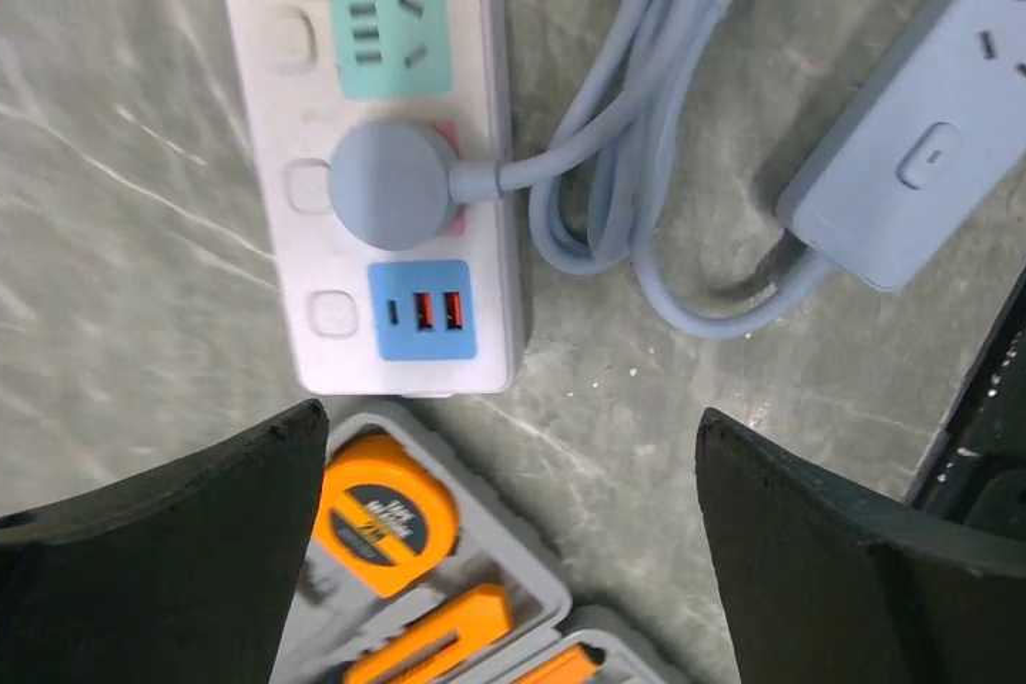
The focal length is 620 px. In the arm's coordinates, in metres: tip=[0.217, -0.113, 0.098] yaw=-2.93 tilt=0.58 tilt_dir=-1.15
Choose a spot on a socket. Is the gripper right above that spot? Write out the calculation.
Socket: at (989, 64)
Going straight down, the gripper lands at: (553, 318)
Offset right in the image ≈ 0.121 m
Offset up in the image ≈ 0.086 m
Image right, in the arm's axes = (cos(yaw), sin(yaw)) = (cos(-2.93), sin(-2.93)) = (-0.978, -0.210)
Image up, in the arm's axes = (-sin(yaw), cos(yaw)) = (0.210, -0.978)
Move = offset right * image right + offset up * image up = 0.121 * (-0.978, -0.210) + 0.086 * (0.210, -0.978) = (-0.100, -0.110) m
New position = tip + move = (0.217, -0.113) + (-0.100, -0.110) = (0.117, -0.223) m
Distance to move = sqrt((-0.100)^2 + (-0.110)^2) = 0.149 m
Lined up (within 0.02 m)? 0.149 >= 0.02, so no
